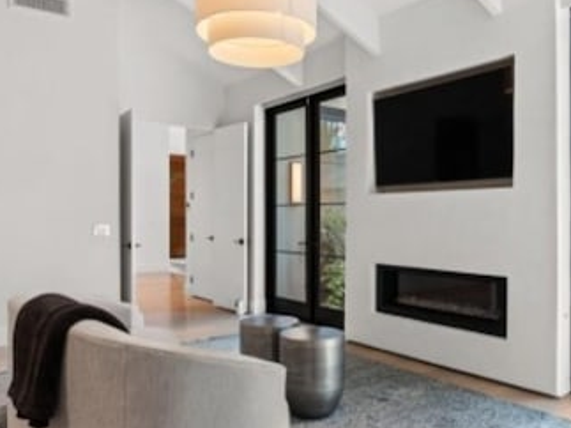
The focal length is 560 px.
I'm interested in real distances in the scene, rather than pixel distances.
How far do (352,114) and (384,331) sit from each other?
79.2 inches

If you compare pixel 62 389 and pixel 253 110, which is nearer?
pixel 62 389

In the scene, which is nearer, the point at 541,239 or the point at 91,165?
the point at 541,239

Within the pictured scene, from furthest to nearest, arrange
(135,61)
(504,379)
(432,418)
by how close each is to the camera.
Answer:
(135,61), (504,379), (432,418)

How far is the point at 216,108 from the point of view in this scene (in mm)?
7486

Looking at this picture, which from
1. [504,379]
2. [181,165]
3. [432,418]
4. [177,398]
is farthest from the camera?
[181,165]

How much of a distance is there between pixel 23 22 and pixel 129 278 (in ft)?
8.56

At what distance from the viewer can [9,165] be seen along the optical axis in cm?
525

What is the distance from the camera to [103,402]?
1837 millimetres

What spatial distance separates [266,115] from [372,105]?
2.14 m

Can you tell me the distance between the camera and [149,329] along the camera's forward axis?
583 cm

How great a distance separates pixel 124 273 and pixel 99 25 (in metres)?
2.50

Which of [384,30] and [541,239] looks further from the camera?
[384,30]

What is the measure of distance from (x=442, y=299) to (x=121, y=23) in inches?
181

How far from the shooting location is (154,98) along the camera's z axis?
6988mm

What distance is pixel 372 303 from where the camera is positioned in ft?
16.5

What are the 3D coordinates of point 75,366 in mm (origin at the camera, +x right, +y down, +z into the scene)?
(-704, 518, 1916)

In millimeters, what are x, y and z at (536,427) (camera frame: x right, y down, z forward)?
(1405, 1192, 3029)

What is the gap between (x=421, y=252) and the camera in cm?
453

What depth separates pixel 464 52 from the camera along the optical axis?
422 cm

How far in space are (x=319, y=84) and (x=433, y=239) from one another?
2.34m

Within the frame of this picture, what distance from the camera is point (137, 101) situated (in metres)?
6.86

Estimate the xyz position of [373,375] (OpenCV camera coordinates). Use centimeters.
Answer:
(66, 120, 408)
